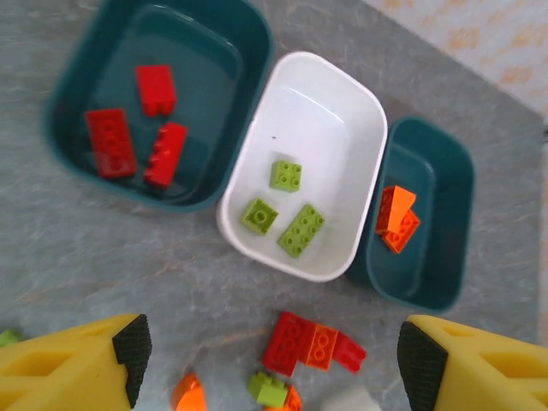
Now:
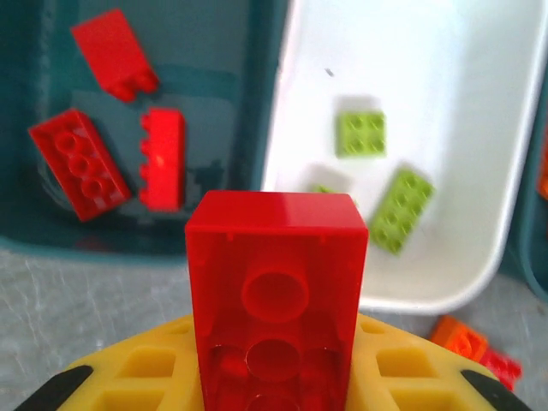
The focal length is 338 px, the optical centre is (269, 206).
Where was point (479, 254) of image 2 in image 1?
[344, 255]
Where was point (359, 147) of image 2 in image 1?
[284, 180]
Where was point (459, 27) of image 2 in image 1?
[347, 135]
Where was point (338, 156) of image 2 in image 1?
[270, 187]
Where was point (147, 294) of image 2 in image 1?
[122, 247]
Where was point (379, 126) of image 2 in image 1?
[298, 172]
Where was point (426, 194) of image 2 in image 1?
[320, 222]
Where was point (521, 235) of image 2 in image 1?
[367, 247]
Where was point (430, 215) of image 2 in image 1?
[320, 238]
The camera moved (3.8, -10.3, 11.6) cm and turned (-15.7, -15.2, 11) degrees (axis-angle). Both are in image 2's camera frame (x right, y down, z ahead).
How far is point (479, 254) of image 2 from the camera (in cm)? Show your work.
Match in image 1: (344, 255)
Lens distortion: small
Corrected for the turn = (344, 255) rotated by (15.7, 15.2, -11) degrees = (447, 136)
Disparity in y = 136 - 254 = -118 px
Pixels from centre = 136 - 206 = -70 px
Depth = (focal length * move down - pixels from centre * move ahead) / disparity = (338 * (-10.3) - (-70) * 11.6) / (-118) = (-3481.4 - (-812)) / (-118) = -2669.4 / (-118) = 22.6 cm
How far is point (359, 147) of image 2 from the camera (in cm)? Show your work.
Match in image 1: (284, 180)
Lens distortion: small
Corrected for the turn = (284, 180) rotated by (15.7, 15.2, -11) degrees = (366, 67)
Disparity in y = 67 - 147 = -80 px
Pixels from centre = 67 - 206 = -139 px
Depth = (focal length * move down - pixels from centre * move ahead) / disparity = (338 * (-10.3) - (-139) * 11.6) / (-80) = (-3481.4 - (-1612.4)) / (-80) = -1869 / (-80) = 23.4 cm
